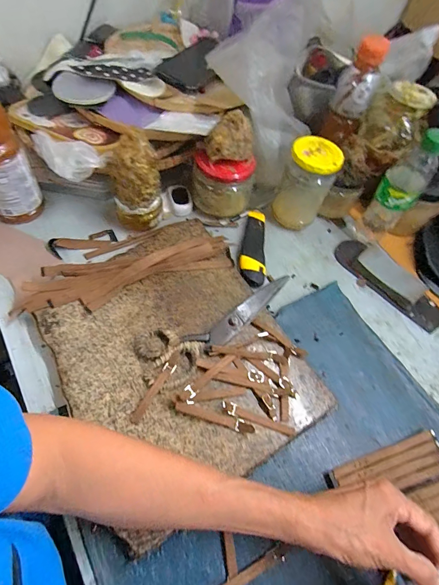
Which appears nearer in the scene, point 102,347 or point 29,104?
point 102,347

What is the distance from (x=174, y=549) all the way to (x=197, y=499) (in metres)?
0.089

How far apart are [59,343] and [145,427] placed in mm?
140

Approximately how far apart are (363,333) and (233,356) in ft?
0.645

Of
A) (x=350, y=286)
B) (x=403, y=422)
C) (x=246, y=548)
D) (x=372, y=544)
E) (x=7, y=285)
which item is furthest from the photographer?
(x=350, y=286)

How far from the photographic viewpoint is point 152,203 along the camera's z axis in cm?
45.4

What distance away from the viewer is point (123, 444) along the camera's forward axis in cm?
26.8

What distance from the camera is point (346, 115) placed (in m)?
0.513

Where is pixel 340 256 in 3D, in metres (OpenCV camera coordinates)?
(0.194, -0.058, 0.510)

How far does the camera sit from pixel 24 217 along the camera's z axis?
0.464m

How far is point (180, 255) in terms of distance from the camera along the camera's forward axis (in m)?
0.423

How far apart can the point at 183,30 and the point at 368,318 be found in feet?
1.993

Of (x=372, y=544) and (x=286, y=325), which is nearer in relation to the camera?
(x=372, y=544)

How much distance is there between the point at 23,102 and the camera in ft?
1.624

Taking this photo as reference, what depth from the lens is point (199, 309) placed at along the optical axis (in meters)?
0.409

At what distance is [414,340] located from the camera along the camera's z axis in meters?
0.445

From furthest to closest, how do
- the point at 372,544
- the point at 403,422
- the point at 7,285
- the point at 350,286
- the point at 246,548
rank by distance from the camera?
1. the point at 350,286
2. the point at 7,285
3. the point at 403,422
4. the point at 246,548
5. the point at 372,544

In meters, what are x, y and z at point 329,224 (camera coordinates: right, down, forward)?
(0.190, -0.117, 0.545)

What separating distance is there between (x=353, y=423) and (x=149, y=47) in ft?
2.156

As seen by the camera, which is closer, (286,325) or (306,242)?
(286,325)

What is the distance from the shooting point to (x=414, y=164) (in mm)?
414

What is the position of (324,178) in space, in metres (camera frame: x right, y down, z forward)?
(0.157, -0.171, 0.477)

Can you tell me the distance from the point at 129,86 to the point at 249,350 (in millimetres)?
423
